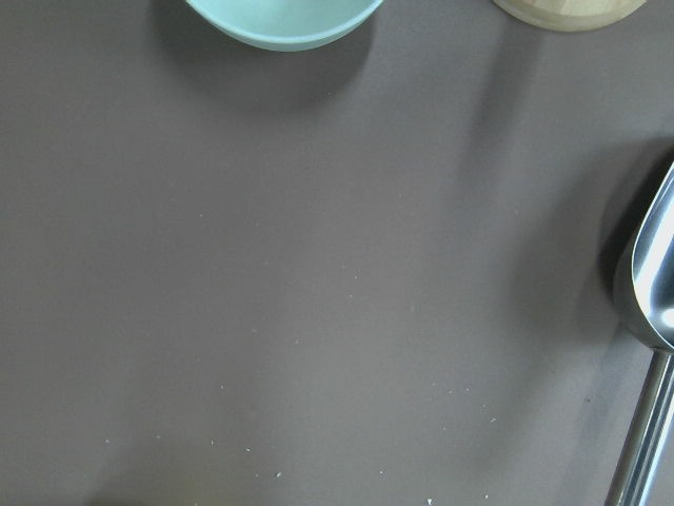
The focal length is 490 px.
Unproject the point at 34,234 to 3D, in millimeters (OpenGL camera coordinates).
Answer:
(-182, 10, -291)

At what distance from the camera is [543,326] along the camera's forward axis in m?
0.312

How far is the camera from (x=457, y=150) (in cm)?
30.6

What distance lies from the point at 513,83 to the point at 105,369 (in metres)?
0.308

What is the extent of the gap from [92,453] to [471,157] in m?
0.296

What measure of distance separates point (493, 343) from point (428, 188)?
0.350 feet

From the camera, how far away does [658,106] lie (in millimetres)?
314

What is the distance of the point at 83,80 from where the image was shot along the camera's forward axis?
291 millimetres

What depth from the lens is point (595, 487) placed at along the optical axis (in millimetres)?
315

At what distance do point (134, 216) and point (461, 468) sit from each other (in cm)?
25.8

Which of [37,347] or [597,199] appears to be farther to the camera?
[597,199]

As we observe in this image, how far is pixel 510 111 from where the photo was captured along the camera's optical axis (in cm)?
30.8

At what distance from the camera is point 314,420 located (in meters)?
0.304

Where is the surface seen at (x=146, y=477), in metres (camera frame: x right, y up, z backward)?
(-0.117, -0.138, -0.298)

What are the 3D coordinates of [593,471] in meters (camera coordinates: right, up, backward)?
(0.166, -0.143, -0.315)

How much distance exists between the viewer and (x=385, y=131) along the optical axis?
0.995 feet

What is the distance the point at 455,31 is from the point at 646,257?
0.588 feet

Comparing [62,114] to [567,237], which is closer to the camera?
[62,114]

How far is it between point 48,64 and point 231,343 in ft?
0.653

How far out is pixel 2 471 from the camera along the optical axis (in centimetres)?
29.2
